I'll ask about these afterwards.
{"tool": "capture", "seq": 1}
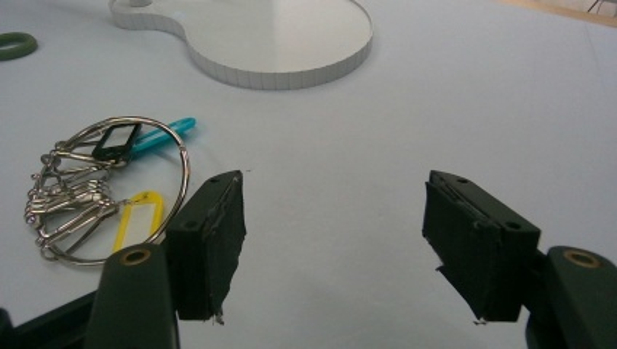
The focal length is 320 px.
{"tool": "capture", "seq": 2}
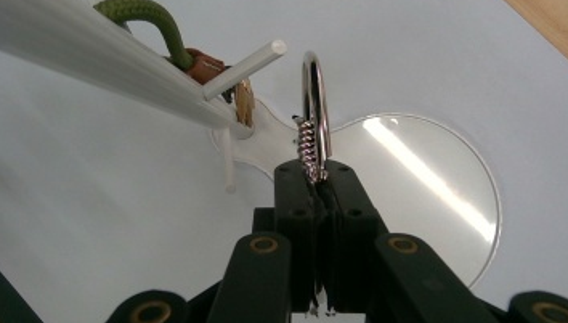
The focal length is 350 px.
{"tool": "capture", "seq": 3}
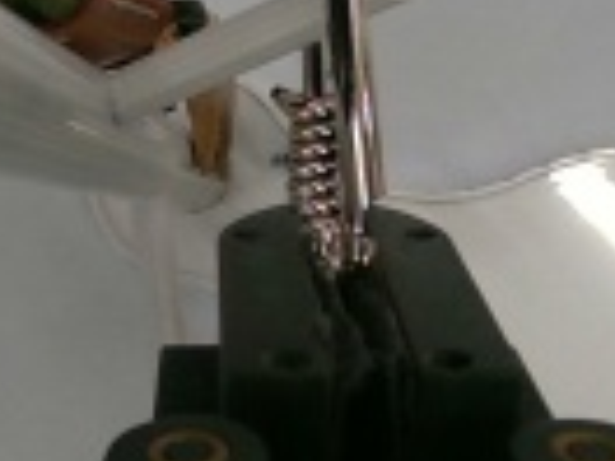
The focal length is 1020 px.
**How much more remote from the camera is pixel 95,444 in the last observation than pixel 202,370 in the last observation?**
7.6 inches.

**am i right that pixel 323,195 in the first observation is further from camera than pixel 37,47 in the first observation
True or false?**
False.

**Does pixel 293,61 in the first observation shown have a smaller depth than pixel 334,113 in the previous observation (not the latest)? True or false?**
True.

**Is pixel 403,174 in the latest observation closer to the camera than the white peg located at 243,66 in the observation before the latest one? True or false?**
False.

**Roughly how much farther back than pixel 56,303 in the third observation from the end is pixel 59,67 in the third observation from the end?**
4.5 inches.

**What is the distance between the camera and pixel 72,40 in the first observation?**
11.3 inches.

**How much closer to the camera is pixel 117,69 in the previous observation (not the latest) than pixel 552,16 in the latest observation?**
6.9 inches.

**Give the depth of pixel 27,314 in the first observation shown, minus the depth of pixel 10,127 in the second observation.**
-7.7 inches.

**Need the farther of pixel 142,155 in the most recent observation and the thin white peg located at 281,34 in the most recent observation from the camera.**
Pixel 142,155 in the most recent observation.

